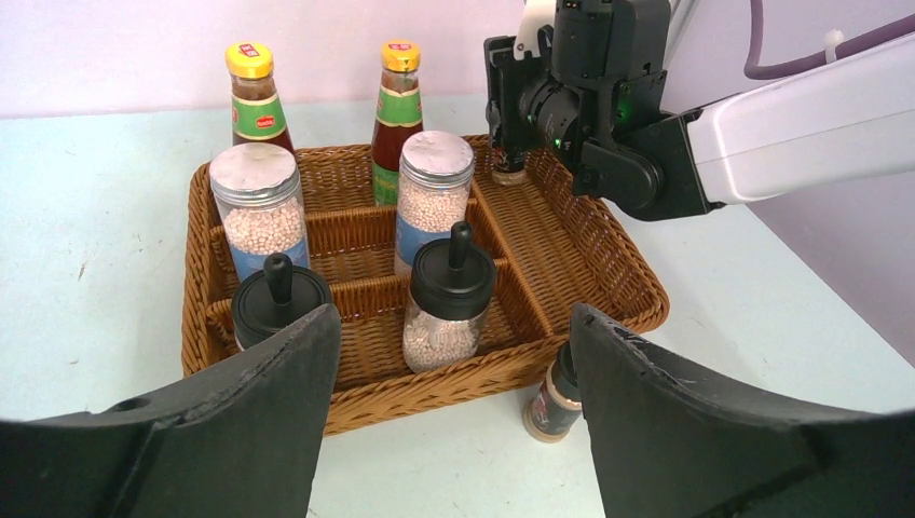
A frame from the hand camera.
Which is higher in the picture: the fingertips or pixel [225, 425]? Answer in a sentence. The fingertips are higher in the picture.
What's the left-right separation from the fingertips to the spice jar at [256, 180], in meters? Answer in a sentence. The off-center distance of the spice jar at [256, 180] from the gripper centerline is 0.135 meters to the left.
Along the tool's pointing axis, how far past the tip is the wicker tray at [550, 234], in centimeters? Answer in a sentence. The remaining forward travel before the fingers are even with the wicker tray at [550, 234] is 28.0 centimeters.
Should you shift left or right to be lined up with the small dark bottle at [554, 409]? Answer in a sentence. With the gripper as reference, the small dark bottle at [554, 409] sits to the right.
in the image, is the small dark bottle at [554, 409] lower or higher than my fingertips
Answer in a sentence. The small dark bottle at [554, 409] is lower in the image.
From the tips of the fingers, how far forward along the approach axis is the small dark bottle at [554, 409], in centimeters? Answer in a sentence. Moving straight along its axis, the tool tip reaches the level of the small dark bottle at [554, 409] after 5.1 centimeters.
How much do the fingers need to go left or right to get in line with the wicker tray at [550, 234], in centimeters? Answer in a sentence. The lateral offset of the wicker tray at [550, 234] from the gripper fingertips is 10.6 centimeters to the right.
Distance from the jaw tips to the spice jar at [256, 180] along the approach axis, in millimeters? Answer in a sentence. Along the gripper's pointing direction, the spice jar at [256, 180] lies ahead of the fingertips by 158 millimeters.
